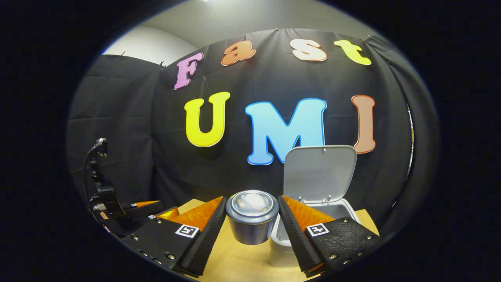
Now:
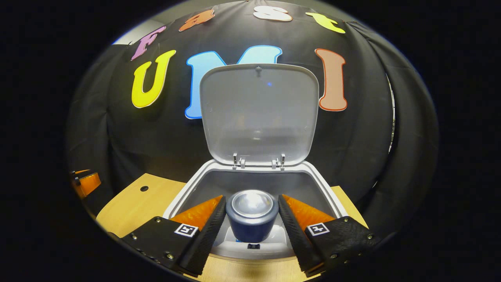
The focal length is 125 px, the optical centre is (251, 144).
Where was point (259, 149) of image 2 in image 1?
[317, 195]
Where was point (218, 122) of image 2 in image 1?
[295, 181]
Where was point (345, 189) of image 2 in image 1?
[368, 210]
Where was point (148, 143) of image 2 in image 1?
[204, 176]
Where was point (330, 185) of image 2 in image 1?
[356, 209]
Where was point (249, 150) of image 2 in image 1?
[311, 196]
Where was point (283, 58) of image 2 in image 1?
[328, 112]
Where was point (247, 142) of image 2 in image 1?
[311, 191]
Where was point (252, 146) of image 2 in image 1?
[313, 193]
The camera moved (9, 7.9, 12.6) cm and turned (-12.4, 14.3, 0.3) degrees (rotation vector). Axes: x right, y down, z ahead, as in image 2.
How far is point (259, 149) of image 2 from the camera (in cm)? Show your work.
Match in image 1: (317, 195)
Lens distortion: too large to triangulate
Depth by eye: about 22.5 cm
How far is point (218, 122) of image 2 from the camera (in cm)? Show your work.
Match in image 1: (295, 181)
Lens distortion: too large to triangulate
Depth by eye: about 20.2 cm
